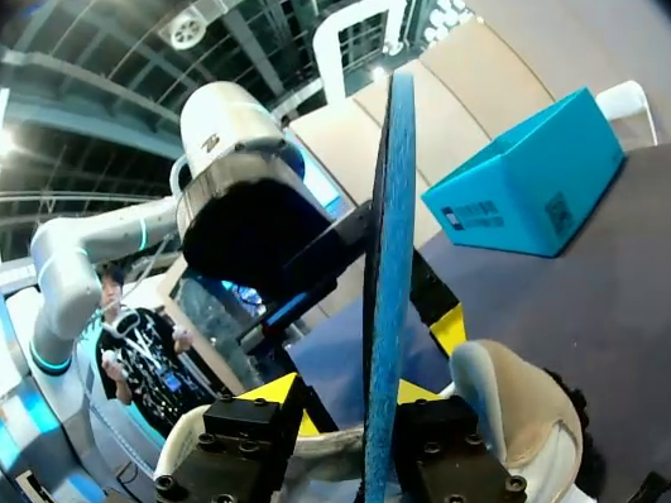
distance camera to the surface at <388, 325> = 6 cm
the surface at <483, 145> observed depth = 201 cm
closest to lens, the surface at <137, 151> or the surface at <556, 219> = the surface at <556, 219>
